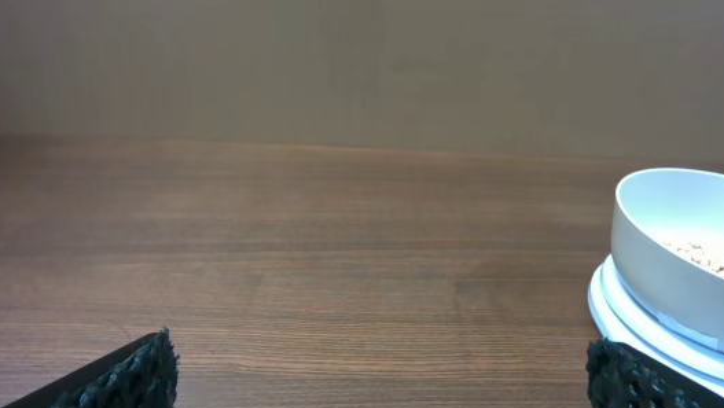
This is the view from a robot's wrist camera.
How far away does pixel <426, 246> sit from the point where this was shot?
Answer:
421 millimetres
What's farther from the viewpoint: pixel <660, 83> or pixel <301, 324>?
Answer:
Pixel <660, 83>
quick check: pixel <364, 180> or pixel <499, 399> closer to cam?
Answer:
Pixel <499, 399>
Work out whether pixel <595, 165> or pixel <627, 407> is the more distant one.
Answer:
Pixel <595, 165>
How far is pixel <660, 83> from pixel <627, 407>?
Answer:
628 millimetres
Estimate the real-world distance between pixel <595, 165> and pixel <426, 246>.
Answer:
324 millimetres
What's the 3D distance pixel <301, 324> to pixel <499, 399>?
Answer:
147 millimetres
